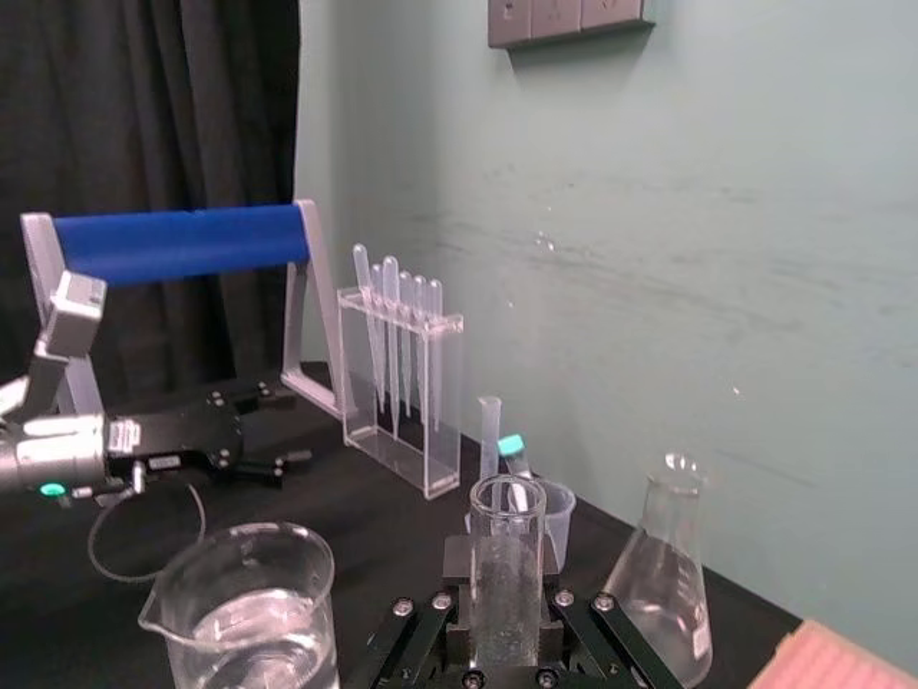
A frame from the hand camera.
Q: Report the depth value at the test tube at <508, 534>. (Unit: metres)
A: From the lens, the test tube at <508, 534> is about 0.141 metres away.
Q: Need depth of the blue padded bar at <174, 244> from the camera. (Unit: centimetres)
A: The blue padded bar at <174, 244> appears at a camera distance of 60.8 centimetres.
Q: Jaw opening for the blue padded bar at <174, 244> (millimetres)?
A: The estimated width of the blue padded bar at <174, 244> is 71 millimetres.
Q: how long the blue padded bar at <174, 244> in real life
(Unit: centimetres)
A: End to end, the blue padded bar at <174, 244> spans about 25.4 centimetres.
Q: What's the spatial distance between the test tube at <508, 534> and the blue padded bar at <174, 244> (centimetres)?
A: Between the test tube at <508, 534> and the blue padded bar at <174, 244>, the distance is 59.1 centimetres.
